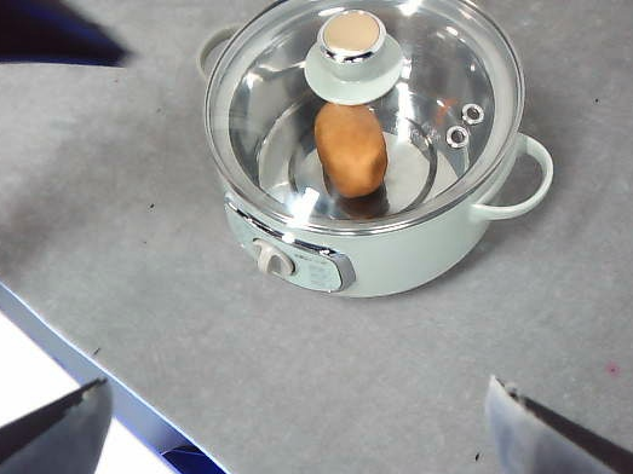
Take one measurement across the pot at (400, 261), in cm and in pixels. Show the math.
Physical span ≈ 23.0 cm
Edges: (221, 177), (524, 99)
Apparent span = sqrt((524 - 221)^2 + (177 - 99)^2) = 313 px
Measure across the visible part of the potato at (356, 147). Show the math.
Physical span ≈ 5.5 cm
Edges: (318, 154), (385, 143)
Apparent span = sqrt((385 - 318)^2 + (154 - 143)^2) = 68 px
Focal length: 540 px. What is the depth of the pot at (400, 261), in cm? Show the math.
Depth = focal length * physical span / apparent span = 540 * 23.0 / 313 = 39.7 cm
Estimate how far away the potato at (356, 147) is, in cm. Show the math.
Depth = focal length * physical span / apparent span = 540 * 5.5 / 68 = 43.7 cm
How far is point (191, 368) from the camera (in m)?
0.496
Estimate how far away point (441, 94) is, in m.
0.472
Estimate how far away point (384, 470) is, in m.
0.442
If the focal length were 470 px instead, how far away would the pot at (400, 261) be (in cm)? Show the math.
Depth = focal length * physical span / apparent span = 470 * 23.0 / 313 = 34.5 cm
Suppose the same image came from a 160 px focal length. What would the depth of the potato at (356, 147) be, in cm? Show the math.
Depth = focal length * physical span / apparent span = 160 * 5.5 / 68 = 12.9 cm
